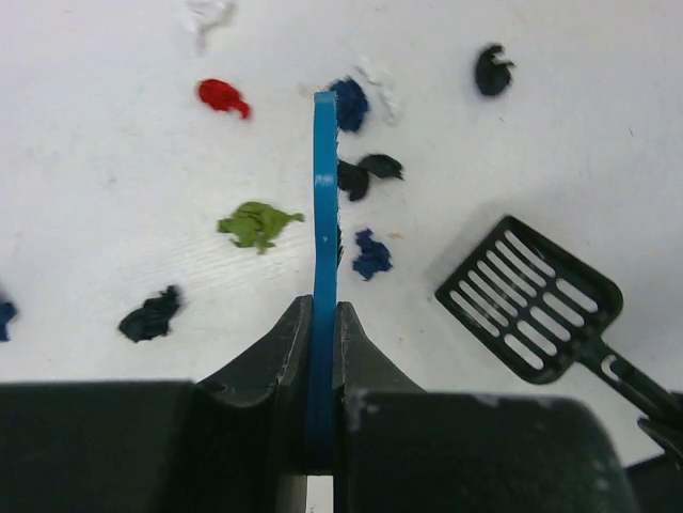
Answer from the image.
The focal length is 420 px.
Tell me the distance from the camera to the spot at pixel (188, 27).
=> About 37.6 cm.
Compared with the spot at pixel (481, 174), is the spot at pixel (252, 355) farther from the camera? (yes/no)
=> No.
depth of the spot at pixel (430, 104)
=> About 39.1 cm.
What's the straight distance from the black slotted scoop seen at (529, 299) over to the spot at pixel (252, 355)?
=> About 32.3 cm.
